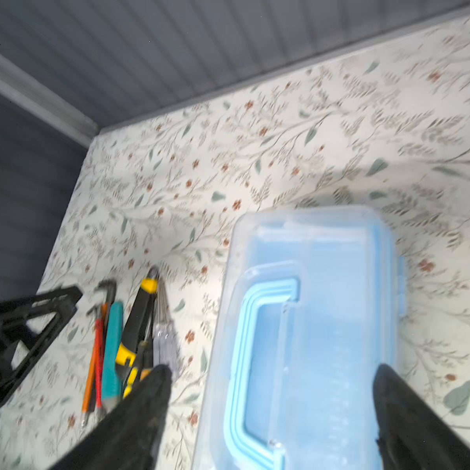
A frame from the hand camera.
Considering only the blue handle at (112, 385) and the light-blue handle at (248, 449), is the blue handle at (112, 385) in the foreground or the background?
A. the background B. the foreground
A. the background
Would a leftward swipe starting at the light-blue handle at (248, 449), as seen by the camera, head toward the blue handle at (112, 385)?
A. no B. yes
B. yes
After a horizontal flip of the image, would the blue handle at (112, 385) sit on the right side of the light-blue handle at (248, 449)?
A. yes B. no
A. yes
If both were identical tools, which would look smaller to this wrist camera, the blue handle at (112, 385) or the light-blue handle at (248, 449)?
A. the blue handle B. the light-blue handle
A. the blue handle
